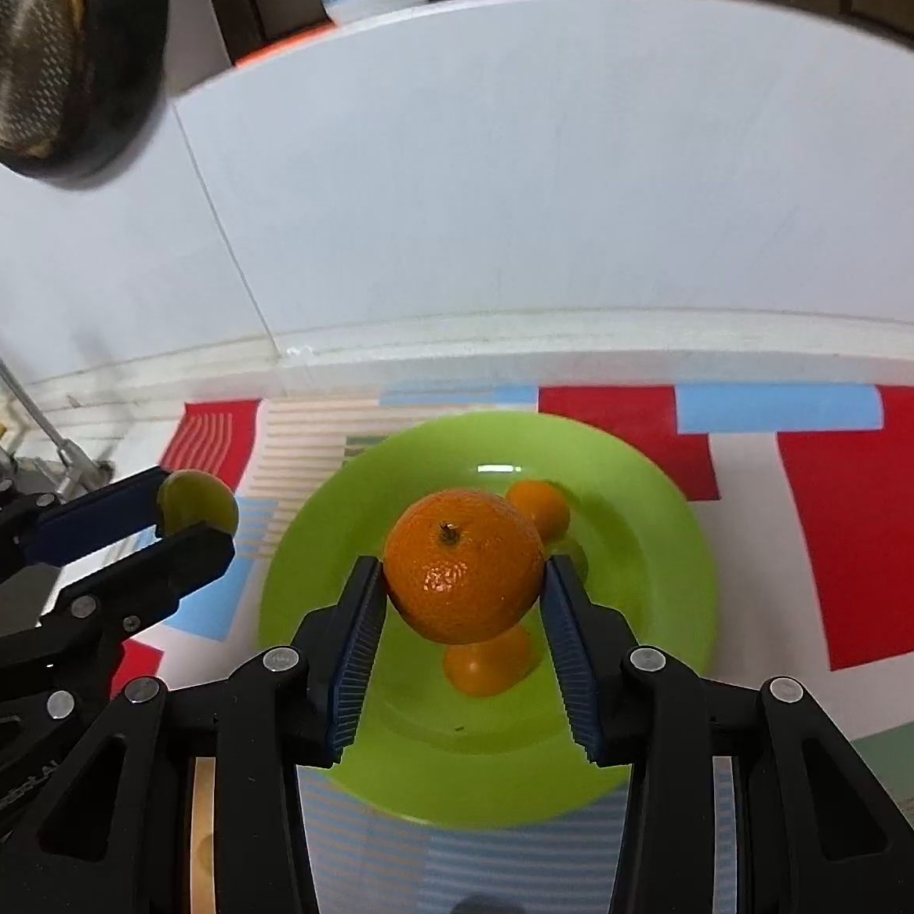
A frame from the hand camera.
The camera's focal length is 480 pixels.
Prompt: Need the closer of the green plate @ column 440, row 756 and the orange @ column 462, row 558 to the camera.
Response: The orange sits closer.

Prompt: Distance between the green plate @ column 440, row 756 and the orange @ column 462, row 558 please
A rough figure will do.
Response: 12 centimeters

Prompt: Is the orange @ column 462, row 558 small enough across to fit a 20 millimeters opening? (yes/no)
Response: no

